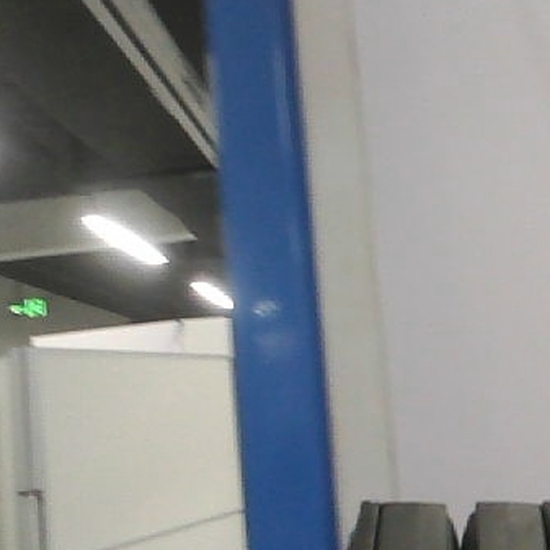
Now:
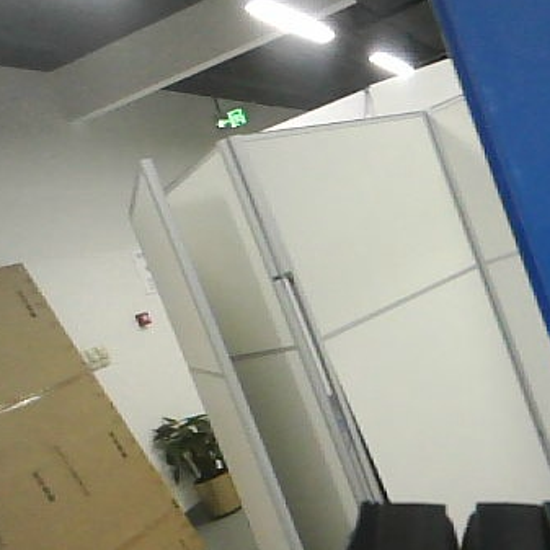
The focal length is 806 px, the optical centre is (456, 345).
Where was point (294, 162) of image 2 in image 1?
[83, 383]
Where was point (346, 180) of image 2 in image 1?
[132, 410]
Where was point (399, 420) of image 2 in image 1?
out of view
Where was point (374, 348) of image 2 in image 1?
out of view
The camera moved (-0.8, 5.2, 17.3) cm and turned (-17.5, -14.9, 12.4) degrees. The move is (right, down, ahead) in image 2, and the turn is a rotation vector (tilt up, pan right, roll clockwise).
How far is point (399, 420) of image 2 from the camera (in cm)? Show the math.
Match in image 1: out of view, so can't triangulate
Estimated depth ~ 246.8 cm
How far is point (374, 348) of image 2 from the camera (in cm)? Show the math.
Match in image 1: out of view, so can't triangulate
Estimated depth ~ 243.8 cm
